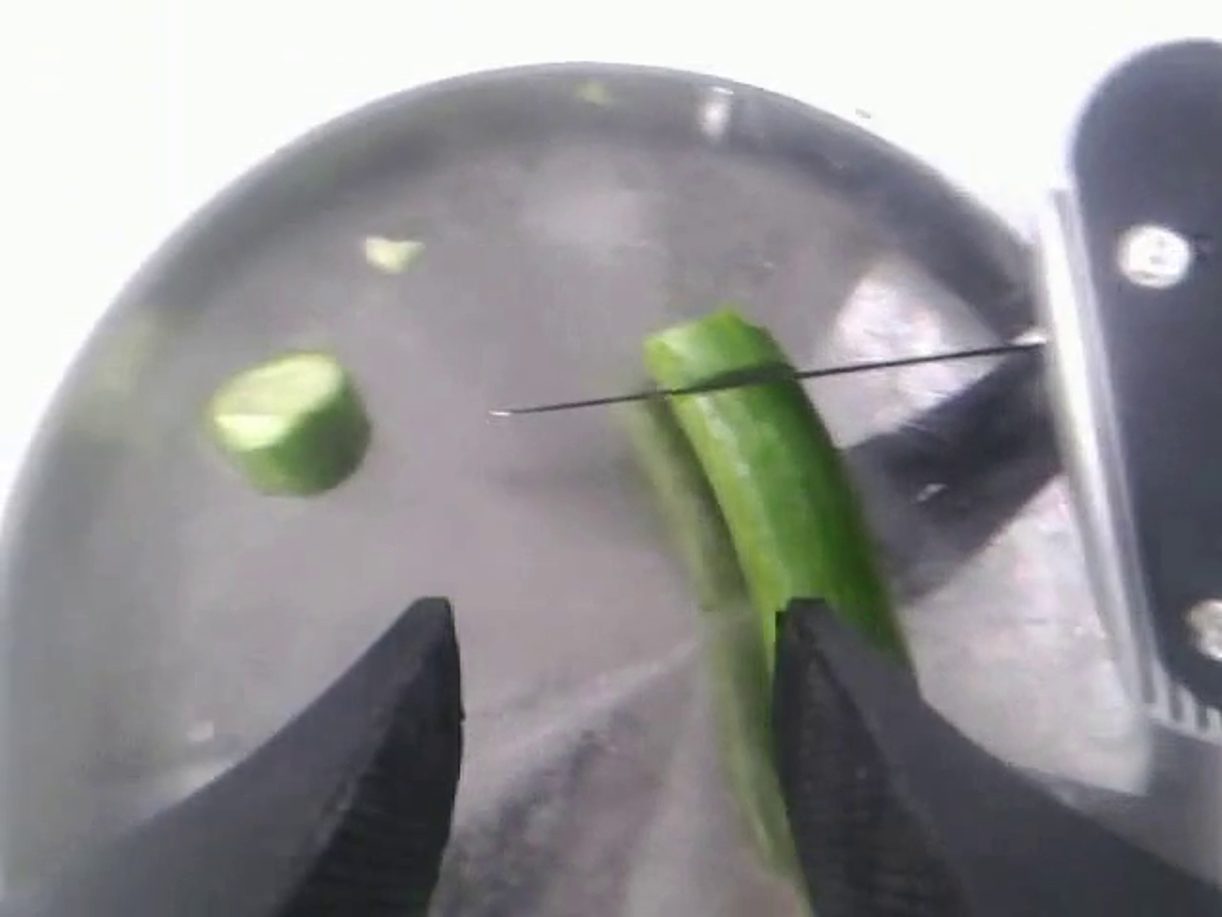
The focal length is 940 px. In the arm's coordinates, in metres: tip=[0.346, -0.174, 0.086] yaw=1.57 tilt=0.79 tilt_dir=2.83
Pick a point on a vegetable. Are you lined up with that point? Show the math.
Vegetable: at (291, 425)
Going straight down, the gripper lands at: (518, 707)
Error right in the image ≈ -0.046 m
Error up in the image ≈ 0.050 m
Image right, in the arm's axes = (cos(yaw), sin(yaw)) = (cos(1.57), sin(1.57)) = (0.001, 1.000)
Image up, in the arm's axes = (-sin(yaw), cos(yaw)) = (-1.000, 0.001)
Move = error right × image right + error up × image up = -0.046 × (0.001, 1.000) + 0.050 × (-1.000, 0.001) = (-0.050, -0.046) m
New position = tip + move = (0.346, -0.174) + (-0.050, -0.046) = (0.296, -0.220) m
Length of the move = √((-0.050)² + (-0.046)²) = 0.068 m
Lined up (within 0.02 m)? 0.068 ≥ 0.02, so no
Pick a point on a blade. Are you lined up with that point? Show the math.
Blade: at (881, 363)
Going straight down, the gripper lands at: (518, 707)
Error right in the image ≈ 0.085 m
Error up in the image ≈ 0.081 m
Image right, in the arm's axes = (cos(yaw), sin(yaw)) = (cos(1.57), sin(1.57)) = (0.001, 1.000)
Image up, in the arm's axes = (-sin(yaw), cos(yaw)) = (-1.000, 0.001)
Move = error right × image right + error up × image up = 0.085 × (0.001, 1.000) + 0.081 × (-1.000, 0.001) = (-0.081, 0.085) m
New position = tip + move = (0.346, -0.174) + (-0.081, 0.085) = (0.265, -0.089) m
Length of the move = √((-0.081)² + 0.085²) = 0.117 m
Lined up (within 0.02 m)? 0.117 ≥ 0.02, so no
